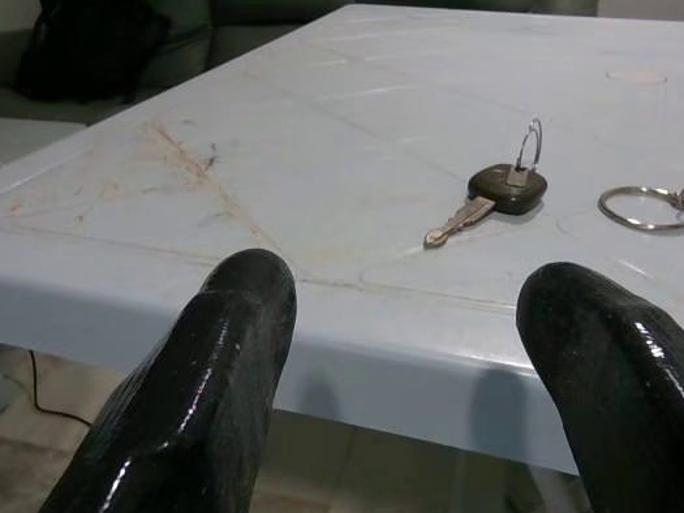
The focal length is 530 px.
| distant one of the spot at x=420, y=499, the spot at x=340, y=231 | The spot at x=420, y=499. |
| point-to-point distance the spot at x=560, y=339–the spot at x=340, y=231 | 163 millimetres. |
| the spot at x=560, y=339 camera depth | 88 millimetres. |
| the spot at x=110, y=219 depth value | 260 millimetres. |
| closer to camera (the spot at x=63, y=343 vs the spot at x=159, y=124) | The spot at x=63, y=343. |
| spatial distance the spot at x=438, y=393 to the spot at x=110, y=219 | 175 millimetres. |
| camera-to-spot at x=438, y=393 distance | 186 millimetres. |
